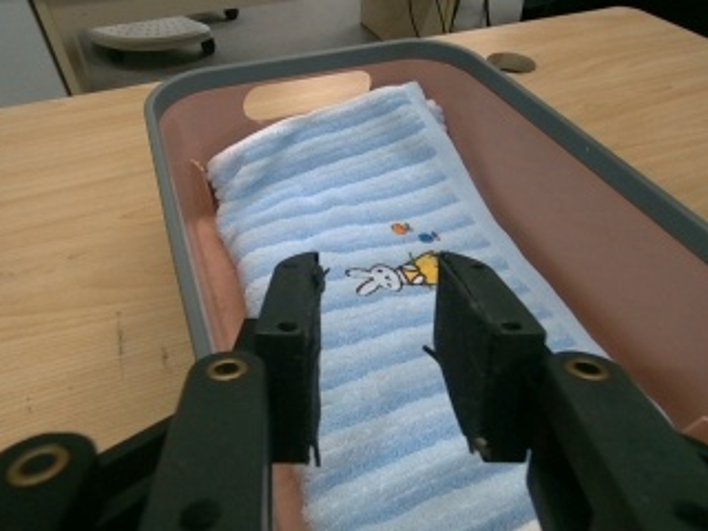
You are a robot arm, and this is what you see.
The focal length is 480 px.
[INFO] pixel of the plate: not found
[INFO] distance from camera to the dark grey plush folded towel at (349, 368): not found
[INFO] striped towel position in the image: (381, 299)
